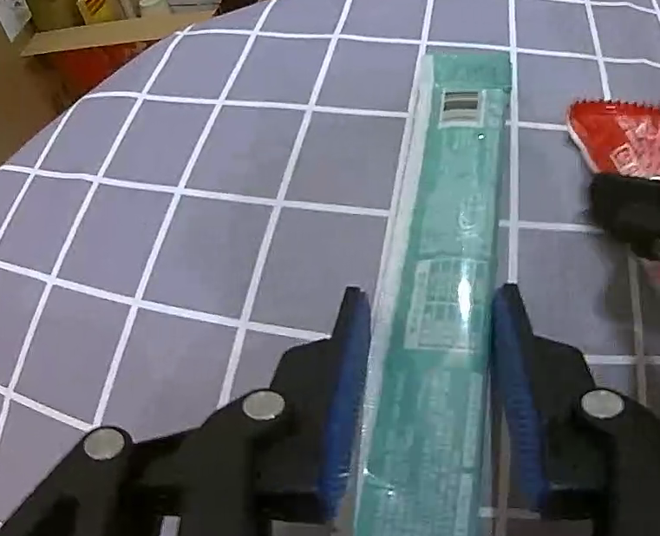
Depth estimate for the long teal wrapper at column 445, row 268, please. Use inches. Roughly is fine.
around 5 in

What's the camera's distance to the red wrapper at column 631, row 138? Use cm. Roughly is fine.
around 13 cm

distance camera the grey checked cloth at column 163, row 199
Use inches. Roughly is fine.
around 6 in

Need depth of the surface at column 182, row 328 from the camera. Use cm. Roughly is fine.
around 14 cm

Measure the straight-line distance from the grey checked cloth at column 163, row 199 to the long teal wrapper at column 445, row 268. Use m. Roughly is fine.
around 0.09 m

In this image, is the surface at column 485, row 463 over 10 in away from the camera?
no

